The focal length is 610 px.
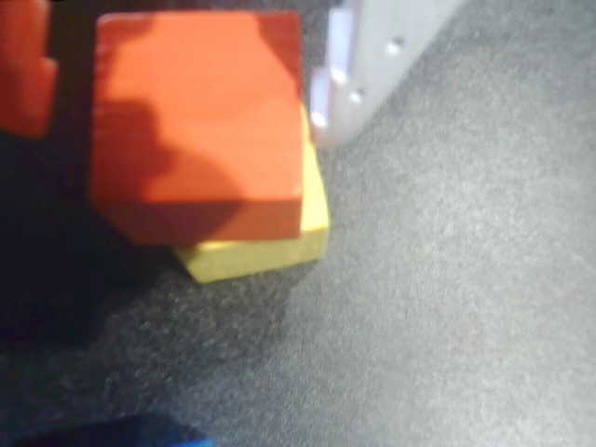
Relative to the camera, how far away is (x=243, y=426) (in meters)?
0.13

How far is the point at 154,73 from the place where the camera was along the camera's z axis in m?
0.09

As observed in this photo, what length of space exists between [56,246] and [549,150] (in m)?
0.13

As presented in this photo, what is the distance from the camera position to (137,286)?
0.467 feet

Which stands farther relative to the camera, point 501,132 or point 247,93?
point 501,132

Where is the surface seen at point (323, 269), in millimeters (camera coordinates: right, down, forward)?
(1, 12, 145)

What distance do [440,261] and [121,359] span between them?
3.08 inches

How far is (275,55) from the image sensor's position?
96 millimetres

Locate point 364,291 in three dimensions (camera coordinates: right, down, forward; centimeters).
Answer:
(1.1, 1.7, 14.4)

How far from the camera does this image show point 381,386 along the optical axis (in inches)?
5.43

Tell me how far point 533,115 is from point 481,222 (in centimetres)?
3.4

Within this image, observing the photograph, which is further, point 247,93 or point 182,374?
point 182,374

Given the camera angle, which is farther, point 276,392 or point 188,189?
point 276,392

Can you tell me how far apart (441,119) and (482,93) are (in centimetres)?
1.4

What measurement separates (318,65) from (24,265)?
0.09 m

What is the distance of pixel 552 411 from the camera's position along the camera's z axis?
0.14 metres

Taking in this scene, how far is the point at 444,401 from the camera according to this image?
0.14 metres

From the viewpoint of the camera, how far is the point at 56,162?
150 millimetres

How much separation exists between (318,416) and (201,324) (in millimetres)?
34

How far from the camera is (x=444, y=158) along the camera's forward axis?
6.06 inches

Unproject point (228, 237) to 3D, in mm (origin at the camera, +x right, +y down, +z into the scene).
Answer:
(-17, 3, 114)
